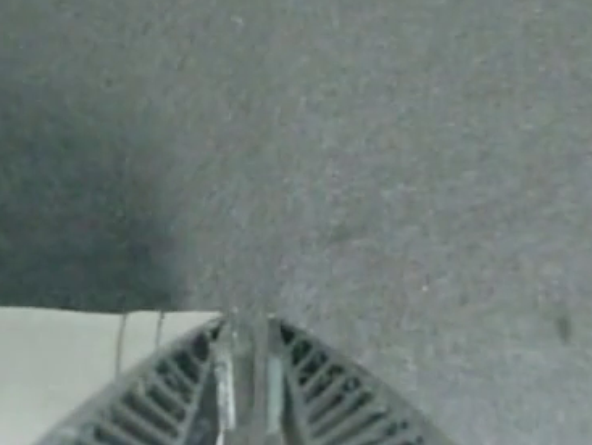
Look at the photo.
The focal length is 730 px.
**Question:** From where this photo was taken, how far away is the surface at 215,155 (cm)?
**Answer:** I'd estimate 17.4 cm.

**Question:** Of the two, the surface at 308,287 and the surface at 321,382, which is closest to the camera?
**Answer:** Looks like the surface at 321,382.

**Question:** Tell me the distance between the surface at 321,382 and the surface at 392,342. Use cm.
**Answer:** Approximately 7.1 cm.

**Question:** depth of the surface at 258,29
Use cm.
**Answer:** Around 17.6 cm.

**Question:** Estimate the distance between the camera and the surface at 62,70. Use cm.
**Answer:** Roughly 17.2 cm.

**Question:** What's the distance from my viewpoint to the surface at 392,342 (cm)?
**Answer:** 17.6 cm from the camera.

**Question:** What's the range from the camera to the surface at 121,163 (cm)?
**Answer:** Approximately 17.2 cm.

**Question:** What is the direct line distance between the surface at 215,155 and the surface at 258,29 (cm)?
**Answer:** 3.2 cm

